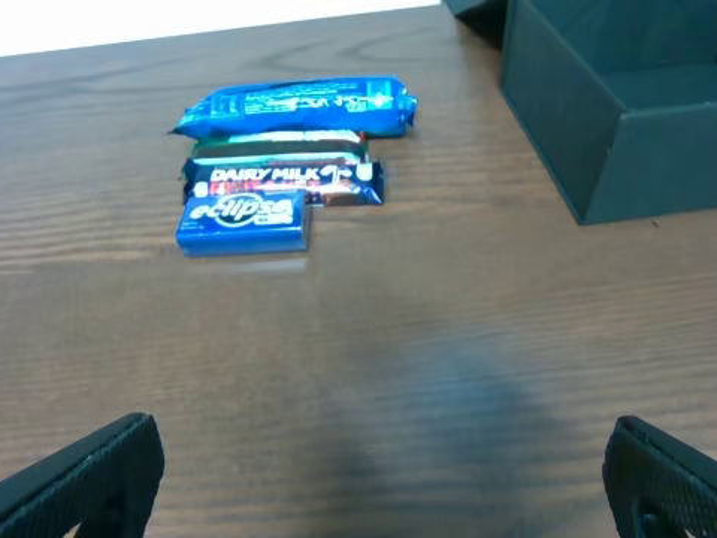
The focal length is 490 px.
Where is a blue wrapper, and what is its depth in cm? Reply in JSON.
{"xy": [244, 223], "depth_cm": 29.6}
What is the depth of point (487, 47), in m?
0.481
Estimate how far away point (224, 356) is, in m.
0.259
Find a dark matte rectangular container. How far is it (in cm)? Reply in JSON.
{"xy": [665, 73], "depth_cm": 41.5}
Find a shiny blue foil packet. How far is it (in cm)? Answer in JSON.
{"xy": [360, 103], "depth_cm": 35.2}
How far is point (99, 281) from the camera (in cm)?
29.9
